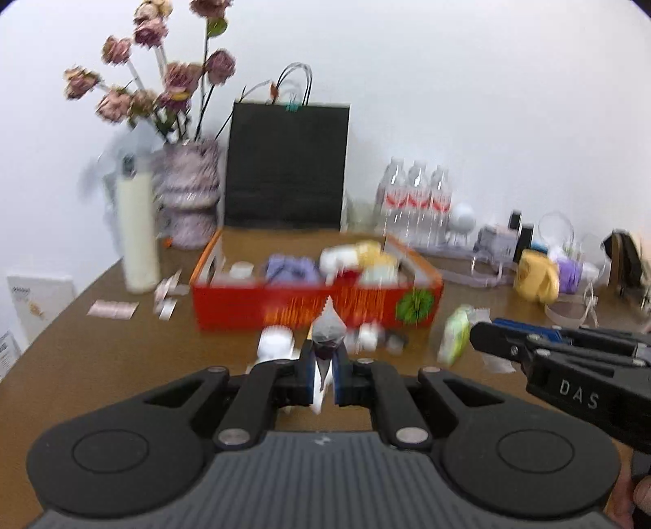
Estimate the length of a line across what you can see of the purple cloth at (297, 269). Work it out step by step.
Physical span ≈ 9.2 cm
Endpoints: (266, 268), (317, 270)
Apparent span = √((317 - 266)² + (270 - 268)²) = 51 px
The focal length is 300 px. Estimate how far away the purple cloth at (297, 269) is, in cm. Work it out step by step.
Distance from the camera = focal length × physical span / apparent span = 300 × 9.2 / 51 = 54.1 cm
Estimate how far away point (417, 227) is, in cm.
75.5
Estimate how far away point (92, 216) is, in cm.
67.5
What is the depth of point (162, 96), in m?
0.422
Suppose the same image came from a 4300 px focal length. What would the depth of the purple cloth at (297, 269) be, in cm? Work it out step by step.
Distance from the camera = focal length × physical span / apparent span = 4300 × 9.2 / 51 = 775.7 cm
